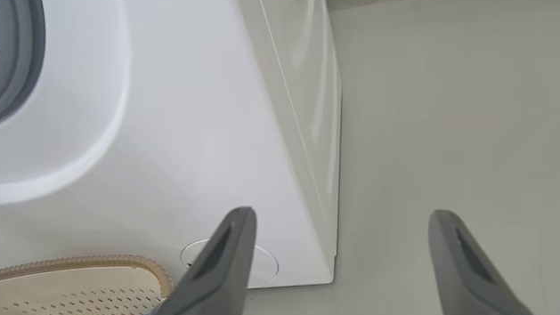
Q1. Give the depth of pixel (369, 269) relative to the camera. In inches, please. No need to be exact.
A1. 21 in

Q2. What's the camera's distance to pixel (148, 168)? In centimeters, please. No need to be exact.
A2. 40 cm

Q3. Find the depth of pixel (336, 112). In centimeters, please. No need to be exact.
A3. 67 cm

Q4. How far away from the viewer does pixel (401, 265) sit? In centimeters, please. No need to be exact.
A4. 51 cm

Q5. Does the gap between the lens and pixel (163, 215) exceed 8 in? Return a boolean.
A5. True

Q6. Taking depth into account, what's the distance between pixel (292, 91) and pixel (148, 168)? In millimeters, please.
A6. 142 mm

